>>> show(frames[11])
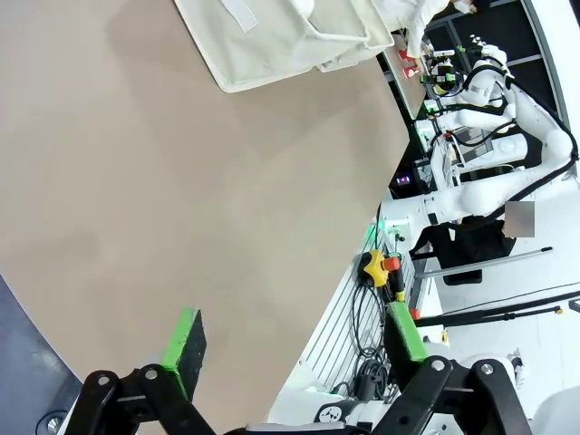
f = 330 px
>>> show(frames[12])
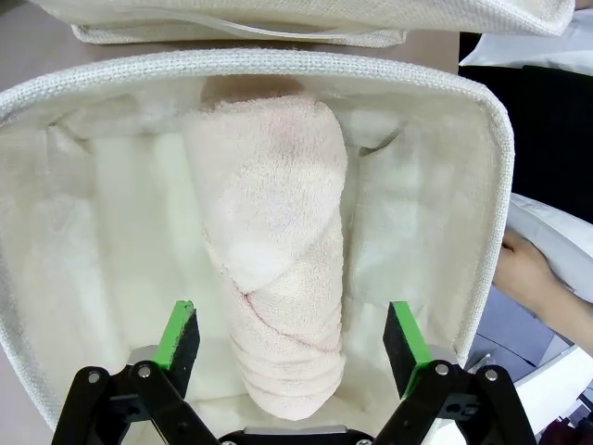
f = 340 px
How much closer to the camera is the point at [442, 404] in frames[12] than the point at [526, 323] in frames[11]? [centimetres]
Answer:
203.6 cm.
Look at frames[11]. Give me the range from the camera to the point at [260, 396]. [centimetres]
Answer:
About 32.6 cm.
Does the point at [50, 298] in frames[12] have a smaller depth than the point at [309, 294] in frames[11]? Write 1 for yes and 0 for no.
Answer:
1
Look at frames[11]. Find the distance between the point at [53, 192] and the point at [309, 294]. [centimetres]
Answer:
About 33.2 cm.
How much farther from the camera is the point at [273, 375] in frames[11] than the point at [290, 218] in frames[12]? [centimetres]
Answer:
20.1 cm.
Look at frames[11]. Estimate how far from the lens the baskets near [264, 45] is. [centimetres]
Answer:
About 32.6 cm.
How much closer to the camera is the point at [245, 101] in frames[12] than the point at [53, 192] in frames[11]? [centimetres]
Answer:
7.5 cm.
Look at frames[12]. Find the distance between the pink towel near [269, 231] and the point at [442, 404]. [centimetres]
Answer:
About 9.9 cm.
